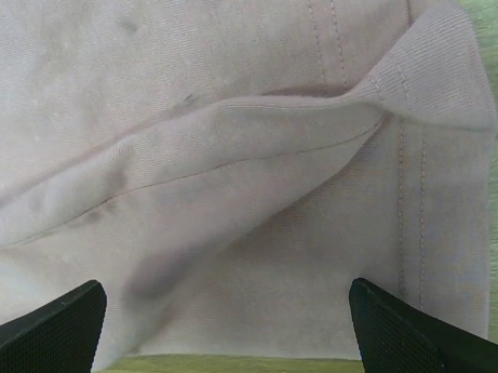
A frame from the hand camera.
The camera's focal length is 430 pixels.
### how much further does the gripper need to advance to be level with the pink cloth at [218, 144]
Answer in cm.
The axial distance from the jaws to the pink cloth at [218, 144] is 3.2 cm.

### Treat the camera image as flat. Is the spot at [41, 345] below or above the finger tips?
In the camera image, the spot at [41, 345] is below the finger tips.

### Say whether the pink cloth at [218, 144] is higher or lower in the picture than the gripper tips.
The pink cloth at [218, 144] is higher in the picture.

